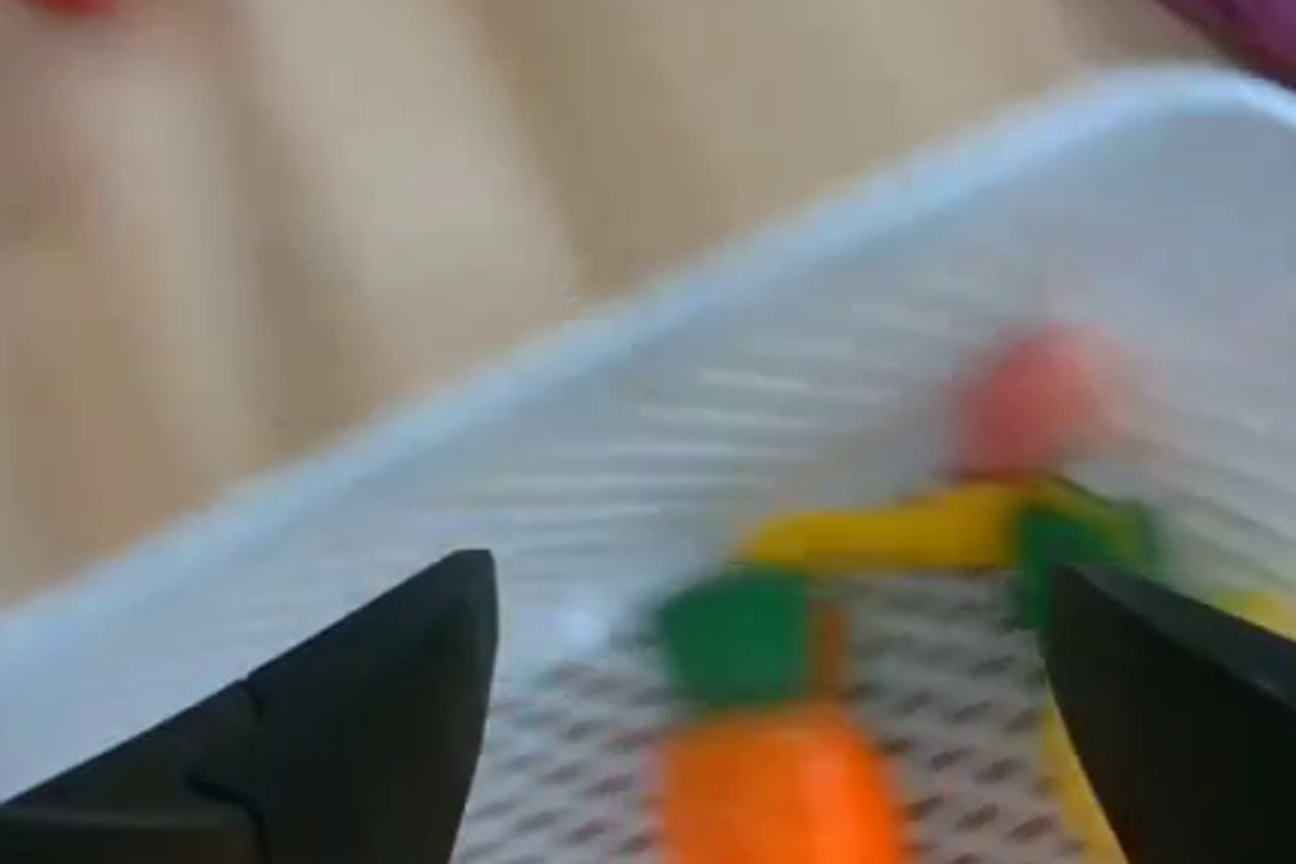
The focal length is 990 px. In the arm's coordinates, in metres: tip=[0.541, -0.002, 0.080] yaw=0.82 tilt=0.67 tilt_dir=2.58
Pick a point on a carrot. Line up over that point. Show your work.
Carrot: at (777, 823)
Going straight down, the gripper lands at: (818, 645)
Offset right in the image ~ -0.007 m
Offset up in the image ~ -0.029 m
Image right, in the arm's axes = (cos(yaw), sin(yaw)) = (cos(0.82), sin(0.82)) = (0.682, 0.731)
Image up, in the arm's axes = (-sin(yaw), cos(yaw)) = (-0.731, 0.682)
Move = offset right * image right + offset up * image up = -0.007 * (0.682, 0.731) + (-0.029) * (-0.731, 0.682) = (0.016, -0.025) m
Target = tip + move = (0.541, -0.002) + (0.016, -0.025) = (0.557, -0.027) m
Length of the move = sqrt(0.016**2 + (-0.025)**2) = 0.030 m
Already lined up (within 0.02 m)? 0.030 >= 0.02, so no
